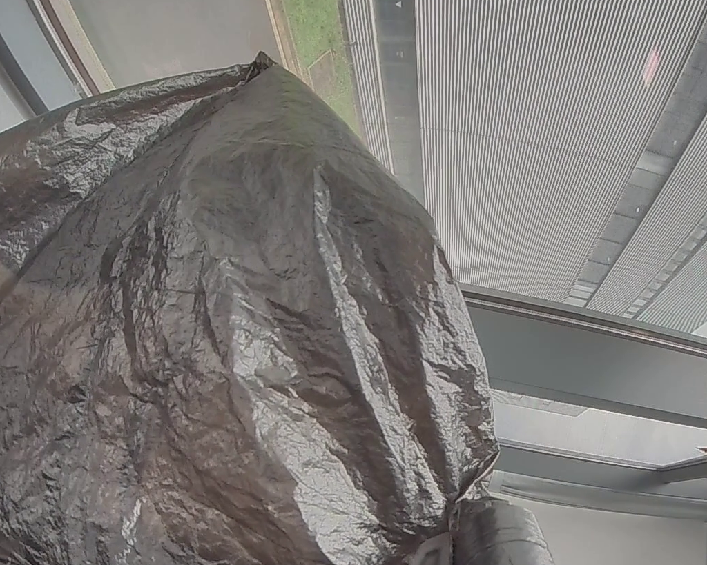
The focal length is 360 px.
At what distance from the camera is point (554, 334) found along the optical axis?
1.955 feet

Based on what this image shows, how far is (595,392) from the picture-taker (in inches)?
20.55

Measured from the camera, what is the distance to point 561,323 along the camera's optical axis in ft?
1.98

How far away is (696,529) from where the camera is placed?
145.2 centimetres

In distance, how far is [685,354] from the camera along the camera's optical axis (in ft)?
1.65

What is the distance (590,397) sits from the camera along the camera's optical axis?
0.53m

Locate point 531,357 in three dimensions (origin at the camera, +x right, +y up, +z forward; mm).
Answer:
(321, -131, 586)

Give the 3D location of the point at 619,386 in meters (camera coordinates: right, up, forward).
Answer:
(0.482, -0.179, 0.513)

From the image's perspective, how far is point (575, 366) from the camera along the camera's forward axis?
0.56 meters

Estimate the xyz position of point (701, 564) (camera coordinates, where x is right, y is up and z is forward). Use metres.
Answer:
(2.581, -2.116, 1.307)

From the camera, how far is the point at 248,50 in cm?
41.2

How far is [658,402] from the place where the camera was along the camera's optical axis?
1.563ft
